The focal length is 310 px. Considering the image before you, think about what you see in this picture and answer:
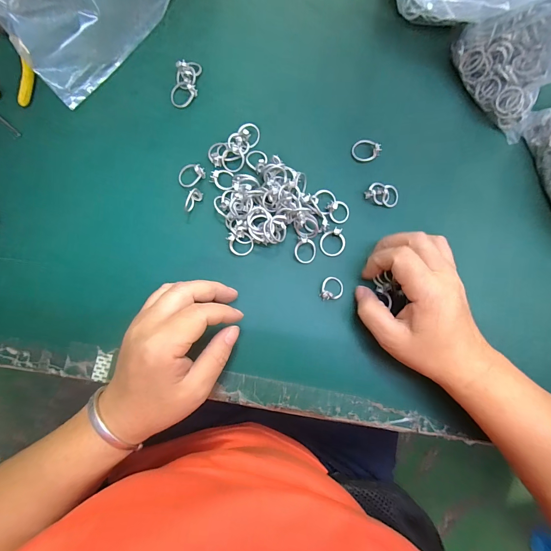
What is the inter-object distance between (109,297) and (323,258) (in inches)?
7.67

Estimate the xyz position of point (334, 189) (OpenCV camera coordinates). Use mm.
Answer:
(55, -82, 296)

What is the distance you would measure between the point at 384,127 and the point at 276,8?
0.157m

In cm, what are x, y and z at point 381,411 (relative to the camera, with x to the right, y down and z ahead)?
(9.2, 11.9, 26.8)

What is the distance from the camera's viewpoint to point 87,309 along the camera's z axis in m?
0.259

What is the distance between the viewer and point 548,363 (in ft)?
0.949

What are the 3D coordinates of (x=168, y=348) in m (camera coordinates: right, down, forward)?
(-0.071, 0.048, 0.197)

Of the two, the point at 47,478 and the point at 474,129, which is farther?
the point at 474,129

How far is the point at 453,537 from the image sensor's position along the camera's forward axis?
1.014 m

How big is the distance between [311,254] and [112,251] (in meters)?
0.179

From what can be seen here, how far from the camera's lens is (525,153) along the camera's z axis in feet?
1.039

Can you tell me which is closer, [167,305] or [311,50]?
[167,305]

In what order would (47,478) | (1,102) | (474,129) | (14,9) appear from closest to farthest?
1. (47,478)
2. (14,9)
3. (1,102)
4. (474,129)

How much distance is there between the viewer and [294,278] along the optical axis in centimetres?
27.8

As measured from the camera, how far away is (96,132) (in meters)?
0.281

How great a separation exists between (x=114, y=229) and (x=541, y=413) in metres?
0.363

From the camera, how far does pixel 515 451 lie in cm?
22.7

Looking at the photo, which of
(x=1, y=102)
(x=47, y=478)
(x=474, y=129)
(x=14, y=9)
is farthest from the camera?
(x=474, y=129)

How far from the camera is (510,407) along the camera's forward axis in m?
0.222

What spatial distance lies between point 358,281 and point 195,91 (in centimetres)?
23.3

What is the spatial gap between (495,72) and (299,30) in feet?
0.613

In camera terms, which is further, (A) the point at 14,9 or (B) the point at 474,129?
(B) the point at 474,129

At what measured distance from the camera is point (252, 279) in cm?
27.6
